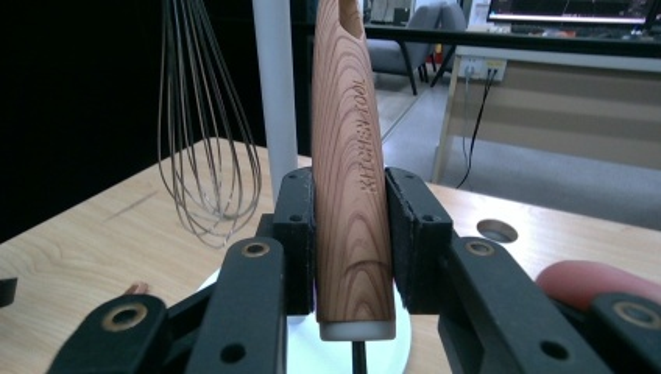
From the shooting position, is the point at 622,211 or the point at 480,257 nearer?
the point at 480,257

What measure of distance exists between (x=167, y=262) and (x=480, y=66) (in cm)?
136.1

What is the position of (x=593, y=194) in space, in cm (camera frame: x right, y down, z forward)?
(136.8, 3.8, 174.3)

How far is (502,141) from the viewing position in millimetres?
1468

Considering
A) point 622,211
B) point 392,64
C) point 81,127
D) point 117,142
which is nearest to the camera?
point 81,127

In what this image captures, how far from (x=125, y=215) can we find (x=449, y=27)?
126.38 inches

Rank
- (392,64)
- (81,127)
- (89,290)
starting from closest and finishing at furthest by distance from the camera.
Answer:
1. (89,290)
2. (81,127)
3. (392,64)

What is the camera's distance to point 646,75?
117.2 cm

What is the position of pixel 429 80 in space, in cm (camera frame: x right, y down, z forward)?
(106.5, -113.4, 360.0)

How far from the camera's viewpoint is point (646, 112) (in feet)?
4.017

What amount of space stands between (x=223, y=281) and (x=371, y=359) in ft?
0.837

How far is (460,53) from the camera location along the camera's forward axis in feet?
4.417

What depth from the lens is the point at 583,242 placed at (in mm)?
418

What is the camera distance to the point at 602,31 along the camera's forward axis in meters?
1.371

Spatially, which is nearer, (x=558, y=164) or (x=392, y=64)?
(x=558, y=164)

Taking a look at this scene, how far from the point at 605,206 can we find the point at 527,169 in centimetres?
42.7

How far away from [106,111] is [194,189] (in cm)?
84.9

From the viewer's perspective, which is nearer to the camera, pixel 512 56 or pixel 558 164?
pixel 512 56

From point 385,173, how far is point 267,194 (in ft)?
1.386

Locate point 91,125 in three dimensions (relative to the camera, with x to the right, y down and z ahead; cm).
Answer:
(-77.4, -19.9, 109.2)

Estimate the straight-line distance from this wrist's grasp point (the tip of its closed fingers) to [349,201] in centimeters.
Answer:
2.3

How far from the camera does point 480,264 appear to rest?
0.219 feet

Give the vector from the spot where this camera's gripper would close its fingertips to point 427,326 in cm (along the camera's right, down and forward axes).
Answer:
(8.3, 12.4, 20.2)

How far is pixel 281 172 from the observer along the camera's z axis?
0.222 m

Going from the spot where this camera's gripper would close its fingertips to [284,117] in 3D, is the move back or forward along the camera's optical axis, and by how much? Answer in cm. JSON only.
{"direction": "forward", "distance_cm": 9.0}

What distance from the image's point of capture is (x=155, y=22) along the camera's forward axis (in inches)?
47.51

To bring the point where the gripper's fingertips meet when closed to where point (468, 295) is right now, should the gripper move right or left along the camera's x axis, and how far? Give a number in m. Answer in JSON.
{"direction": "right", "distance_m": 0.017}
